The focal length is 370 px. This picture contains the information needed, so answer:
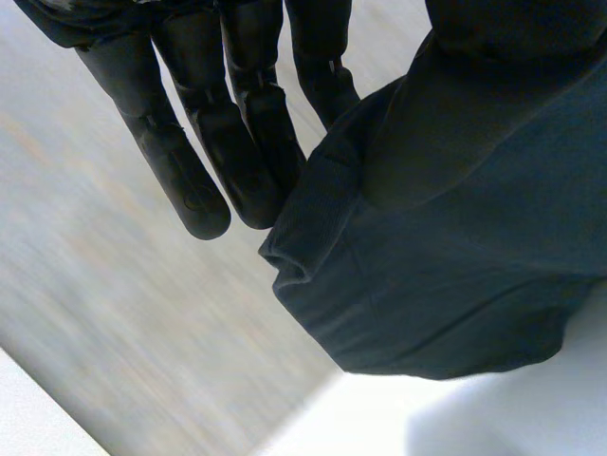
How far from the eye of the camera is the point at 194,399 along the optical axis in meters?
0.570

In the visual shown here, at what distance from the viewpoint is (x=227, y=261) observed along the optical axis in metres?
0.581

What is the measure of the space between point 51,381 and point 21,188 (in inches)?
11.41

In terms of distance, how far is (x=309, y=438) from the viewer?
515 millimetres

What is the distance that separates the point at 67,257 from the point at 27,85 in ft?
0.872

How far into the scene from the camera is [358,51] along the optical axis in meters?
0.617

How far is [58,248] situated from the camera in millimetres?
553

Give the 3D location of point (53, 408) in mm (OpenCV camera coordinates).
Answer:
(-362, 255, 532)

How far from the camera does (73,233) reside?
1.823 feet

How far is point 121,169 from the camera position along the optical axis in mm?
566

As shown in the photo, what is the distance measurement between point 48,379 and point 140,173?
334 mm

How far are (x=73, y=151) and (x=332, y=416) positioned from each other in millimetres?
544

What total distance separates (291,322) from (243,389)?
0.421ft

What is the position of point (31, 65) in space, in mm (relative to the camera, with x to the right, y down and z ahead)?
(-409, -249, 554)

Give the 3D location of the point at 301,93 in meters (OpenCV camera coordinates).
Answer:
(-0.005, -0.223, 0.603)

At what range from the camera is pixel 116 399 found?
0.557m

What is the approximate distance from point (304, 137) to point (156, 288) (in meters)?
0.331

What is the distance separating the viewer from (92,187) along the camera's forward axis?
0.561m
